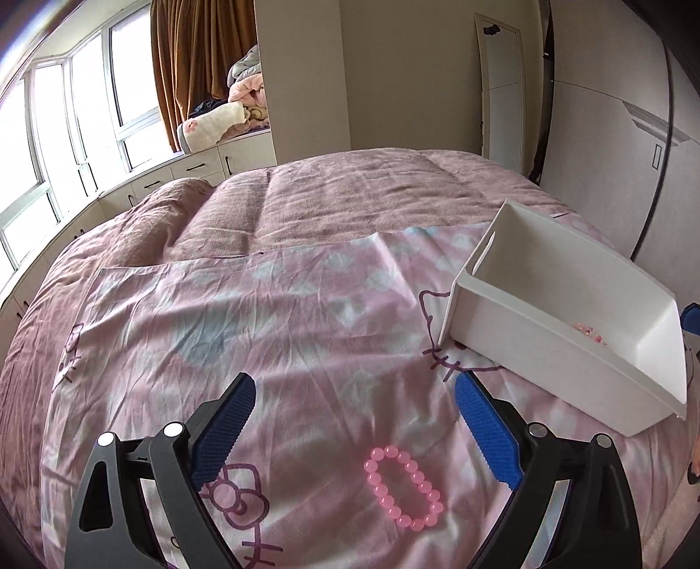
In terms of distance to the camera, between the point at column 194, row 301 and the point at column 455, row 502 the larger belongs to the point at column 194, row 301.
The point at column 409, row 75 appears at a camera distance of 100.7 cm.
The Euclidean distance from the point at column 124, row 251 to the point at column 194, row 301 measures 27.4 cm.
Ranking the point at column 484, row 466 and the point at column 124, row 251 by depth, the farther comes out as the point at column 124, row 251.
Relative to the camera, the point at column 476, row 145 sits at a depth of 133.1 cm.
